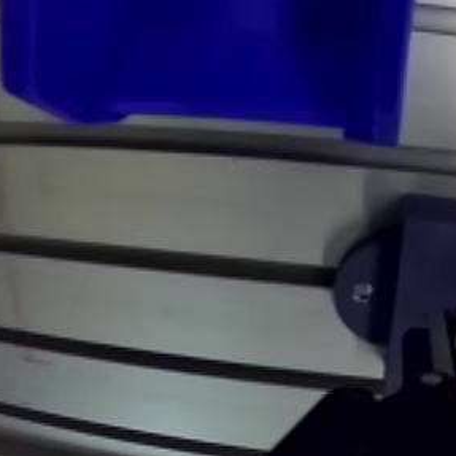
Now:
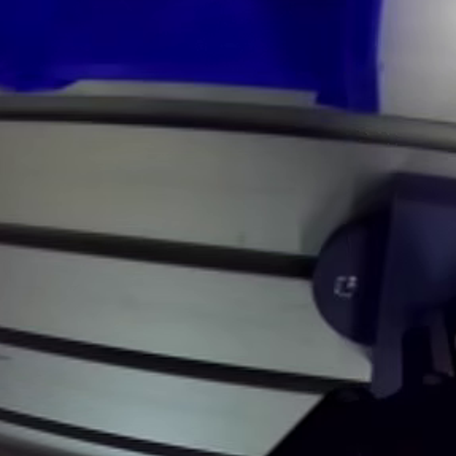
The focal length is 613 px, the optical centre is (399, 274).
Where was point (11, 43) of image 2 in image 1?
[77, 83]
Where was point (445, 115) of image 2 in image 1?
[449, 144]
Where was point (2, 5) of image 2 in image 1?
[70, 50]
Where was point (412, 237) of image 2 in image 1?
[423, 250]
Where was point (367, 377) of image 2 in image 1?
[381, 375]
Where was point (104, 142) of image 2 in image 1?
[147, 167]
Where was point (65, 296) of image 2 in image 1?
[106, 305]
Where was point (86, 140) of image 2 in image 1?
[130, 165]
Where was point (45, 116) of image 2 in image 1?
[91, 143]
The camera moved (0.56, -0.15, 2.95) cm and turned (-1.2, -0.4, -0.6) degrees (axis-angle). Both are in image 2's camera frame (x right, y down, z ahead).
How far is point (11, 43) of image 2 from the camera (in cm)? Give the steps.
Same point in image 1: (77, 83)
Lens distortion: too large to triangulate
Depth ≈ 12.1 cm
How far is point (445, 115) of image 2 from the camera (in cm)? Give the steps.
Same point in image 1: (449, 144)
Lens distortion: too large to triangulate
Depth ≈ 17.8 cm
